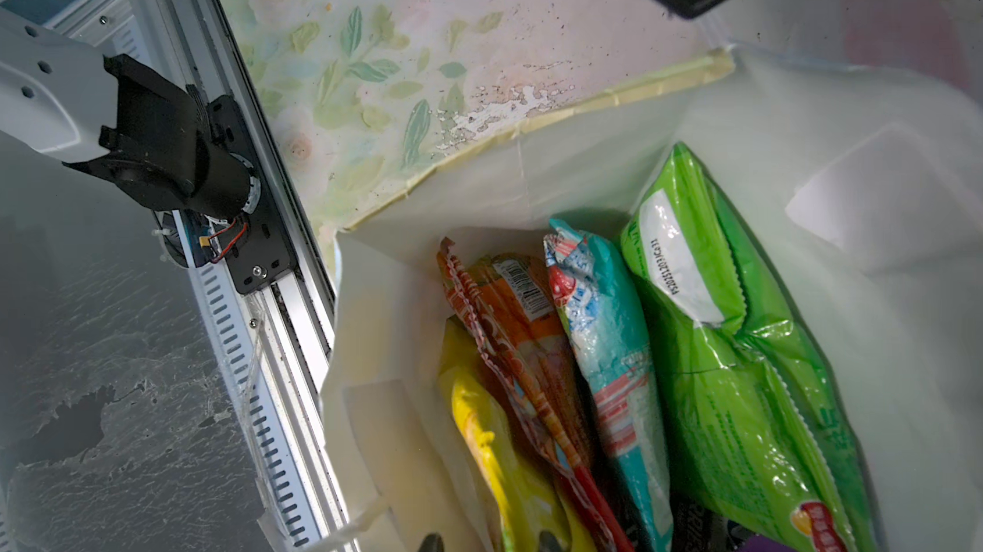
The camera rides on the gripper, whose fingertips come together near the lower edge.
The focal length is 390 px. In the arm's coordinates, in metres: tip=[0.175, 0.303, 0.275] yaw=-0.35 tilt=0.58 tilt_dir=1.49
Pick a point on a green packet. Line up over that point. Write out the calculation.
Green packet: at (762, 443)
Where the gripper would land: (500, 495)
Error right in the picture ≈ 0.101 m
Error up in the picture ≈ 0.015 m
Picture right, in the arm's axes = (cos(yaw), sin(yaw)) = (cos(-0.35), sin(-0.35)) = (0.939, -0.343)
Picture up, in the arm's axes = (-sin(yaw), cos(yaw)) = (0.343, 0.939)
Move = error right × picture right + error up × picture up = 0.101 × (0.939, -0.343) + 0.015 × (0.343, 0.939) = (0.100, -0.021) m
Goal = tip + move = (0.175, 0.303) + (0.100, -0.021) = (0.275, 0.282) m
Length of the move = √(0.100² + (-0.021)²) = 0.102 m
Lined up already (within 0.02 m)? 0.102 ≥ 0.02, so no
